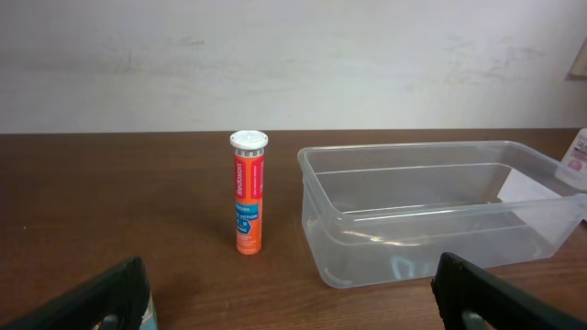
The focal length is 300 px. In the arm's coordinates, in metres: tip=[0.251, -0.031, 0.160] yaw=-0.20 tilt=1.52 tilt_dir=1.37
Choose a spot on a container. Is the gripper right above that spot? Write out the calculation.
Container: pixel (408, 202)
Spot straight below the gripper: below the picture
Offset right in the picture ≈ 0.173 m
Offset up in the picture ≈ 0.273 m
Picture right, in the arm's axes = (cos(yaw), sin(yaw)) = (cos(-0.20), sin(-0.20)) = (0.980, -0.199)
Picture up, in the arm's axes = (-sin(yaw), cos(yaw)) = (0.199, 0.980)
Move = offset right · picture right + offset up · picture up = 0.173 · (0.980, -0.199) + 0.273 · (0.199, 0.980) = (0.224, 0.233) m
New position = tip + move = (0.251, -0.031) + (0.224, 0.233) = (0.475, 0.202) m
Distance to move = √(0.224² + 0.233²) = 0.323 m
Lined up (within 0.02 m)? 0.323 ≥ 0.02, so no
